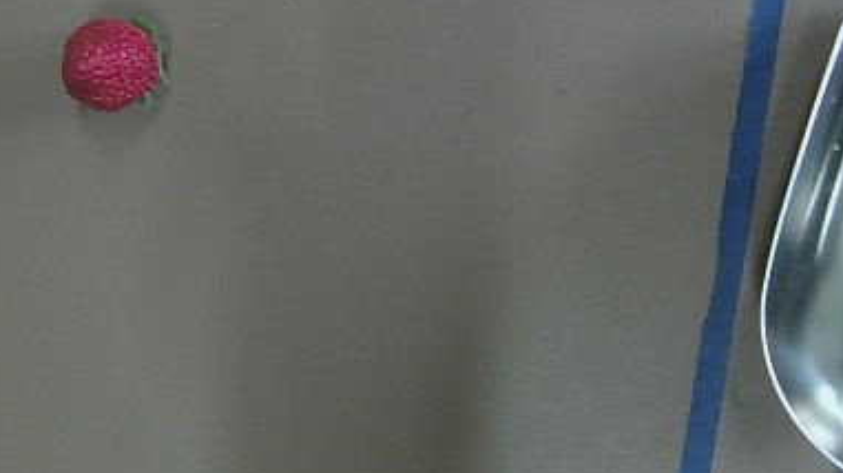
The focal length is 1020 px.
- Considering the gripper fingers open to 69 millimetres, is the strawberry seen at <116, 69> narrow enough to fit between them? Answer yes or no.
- yes
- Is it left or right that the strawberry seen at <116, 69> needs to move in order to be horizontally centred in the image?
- right
